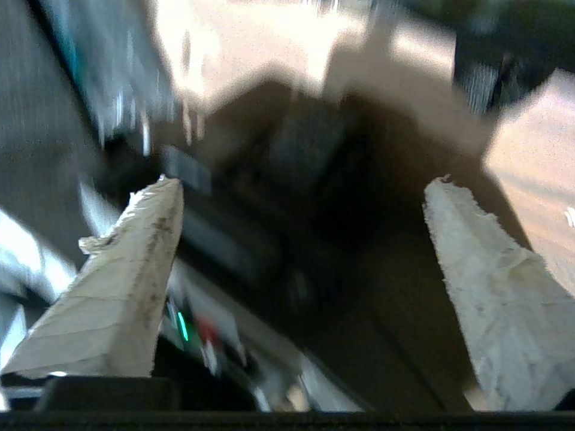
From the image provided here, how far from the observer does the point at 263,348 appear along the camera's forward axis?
28.6 cm

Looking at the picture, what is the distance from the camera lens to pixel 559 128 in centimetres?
30.8

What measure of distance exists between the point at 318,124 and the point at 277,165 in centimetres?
6.0

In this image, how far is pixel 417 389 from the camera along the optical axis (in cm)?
28.9

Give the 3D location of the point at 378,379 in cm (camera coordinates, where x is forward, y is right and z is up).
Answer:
(27.4, 6.4, -11.6)

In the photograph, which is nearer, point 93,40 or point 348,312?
point 348,312

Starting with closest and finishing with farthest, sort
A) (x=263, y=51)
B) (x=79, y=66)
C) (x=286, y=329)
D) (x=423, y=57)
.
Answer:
1. (x=286, y=329)
2. (x=423, y=57)
3. (x=263, y=51)
4. (x=79, y=66)

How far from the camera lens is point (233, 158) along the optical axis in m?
0.368

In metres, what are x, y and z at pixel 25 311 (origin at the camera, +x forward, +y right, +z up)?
(0.375, -0.265, -0.097)

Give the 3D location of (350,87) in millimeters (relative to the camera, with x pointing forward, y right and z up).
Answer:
(409, 65, 135)

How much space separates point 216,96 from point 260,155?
0.255 m

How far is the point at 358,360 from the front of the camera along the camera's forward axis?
0.270 m

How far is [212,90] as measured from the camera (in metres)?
0.576

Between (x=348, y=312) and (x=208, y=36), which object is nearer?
(x=348, y=312)

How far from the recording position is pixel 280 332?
0.263 meters

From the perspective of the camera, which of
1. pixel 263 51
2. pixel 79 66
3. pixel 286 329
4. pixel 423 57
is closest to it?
pixel 286 329

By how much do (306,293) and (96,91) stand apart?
0.542 metres

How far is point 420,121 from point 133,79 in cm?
45.3

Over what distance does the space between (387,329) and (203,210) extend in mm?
170

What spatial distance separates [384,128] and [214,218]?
215 millimetres

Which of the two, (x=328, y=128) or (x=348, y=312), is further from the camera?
(x=328, y=128)

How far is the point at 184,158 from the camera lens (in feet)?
1.160

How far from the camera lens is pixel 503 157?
352mm
